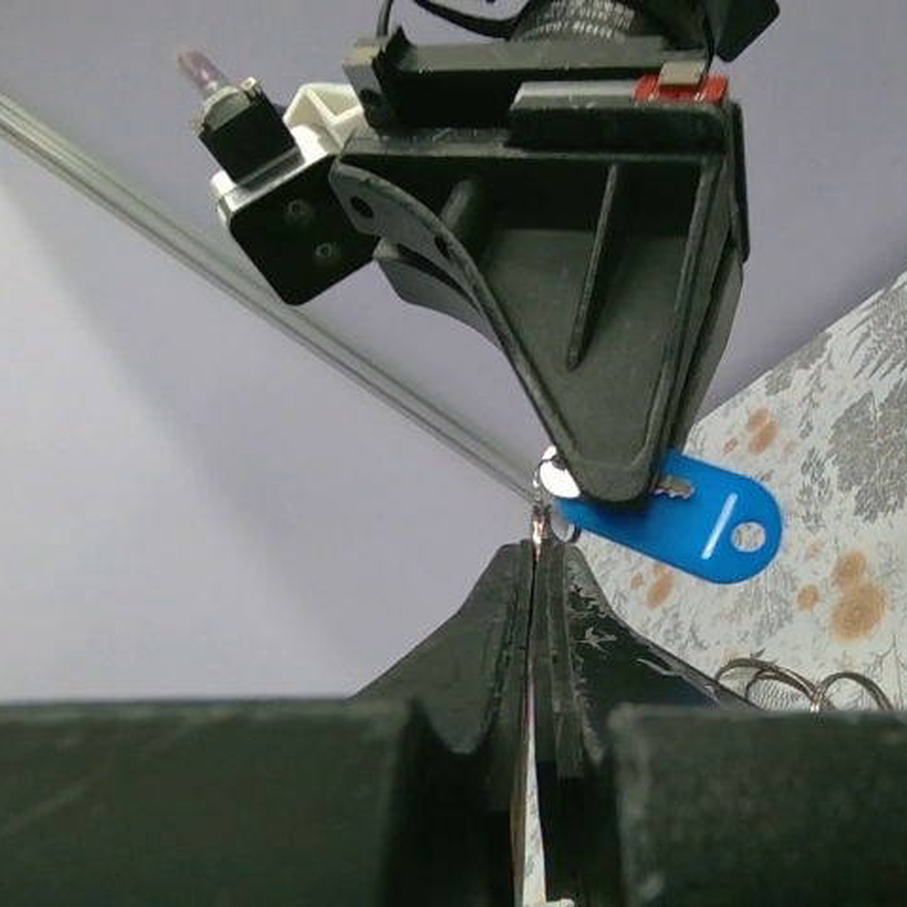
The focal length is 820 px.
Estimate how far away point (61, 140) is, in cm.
92.6
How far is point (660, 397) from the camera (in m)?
0.16
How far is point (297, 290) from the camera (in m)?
0.26
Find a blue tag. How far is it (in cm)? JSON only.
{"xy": [690, 530], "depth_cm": 15.1}
